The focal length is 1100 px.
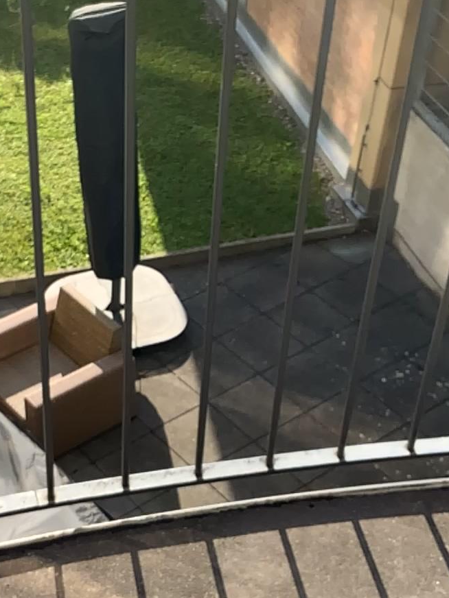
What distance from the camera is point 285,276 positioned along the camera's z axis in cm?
171

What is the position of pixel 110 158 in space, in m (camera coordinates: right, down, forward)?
(-0.15, -0.18, 1.45)

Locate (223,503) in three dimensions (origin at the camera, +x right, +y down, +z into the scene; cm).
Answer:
(0, 34, 185)

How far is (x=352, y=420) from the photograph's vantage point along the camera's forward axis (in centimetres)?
180

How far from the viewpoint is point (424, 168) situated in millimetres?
1603

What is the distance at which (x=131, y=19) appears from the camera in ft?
4.72

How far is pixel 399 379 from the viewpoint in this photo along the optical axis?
1759 millimetres

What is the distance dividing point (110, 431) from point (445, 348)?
546 mm

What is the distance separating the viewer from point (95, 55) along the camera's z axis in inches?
53.9

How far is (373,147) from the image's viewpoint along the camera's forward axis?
4.99ft

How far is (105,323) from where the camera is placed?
63.5 inches

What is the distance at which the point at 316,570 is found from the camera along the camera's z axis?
5.82 feet

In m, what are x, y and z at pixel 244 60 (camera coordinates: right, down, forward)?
(0.02, -0.30, 1.42)
